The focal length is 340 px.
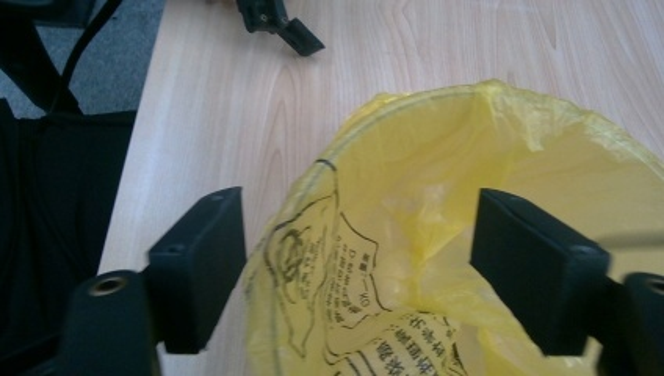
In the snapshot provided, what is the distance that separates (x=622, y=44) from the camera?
36.0cm

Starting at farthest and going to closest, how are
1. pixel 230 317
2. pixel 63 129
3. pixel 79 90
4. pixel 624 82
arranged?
pixel 79 90 > pixel 63 129 > pixel 624 82 > pixel 230 317

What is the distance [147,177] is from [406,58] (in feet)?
0.864

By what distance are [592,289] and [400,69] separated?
0.973 ft

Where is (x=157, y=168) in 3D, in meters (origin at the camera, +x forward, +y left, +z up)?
(0.285, 0.146, 0.017)

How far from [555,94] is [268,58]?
0.285 meters

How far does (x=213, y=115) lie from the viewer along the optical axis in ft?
1.000

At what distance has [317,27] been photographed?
1.125ft

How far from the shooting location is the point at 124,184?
27.9 centimetres

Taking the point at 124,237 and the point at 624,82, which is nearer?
the point at 124,237

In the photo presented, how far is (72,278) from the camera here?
340 mm

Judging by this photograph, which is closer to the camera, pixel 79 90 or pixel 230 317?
pixel 230 317

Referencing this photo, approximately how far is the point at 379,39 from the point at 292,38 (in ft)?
0.313

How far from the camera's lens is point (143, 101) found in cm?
30.6

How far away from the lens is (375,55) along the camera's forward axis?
1.101 feet

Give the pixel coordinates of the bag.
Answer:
(437, 259)

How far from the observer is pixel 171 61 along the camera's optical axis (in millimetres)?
320

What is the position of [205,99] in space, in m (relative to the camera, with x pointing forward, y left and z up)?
(0.309, 0.114, 0.082)
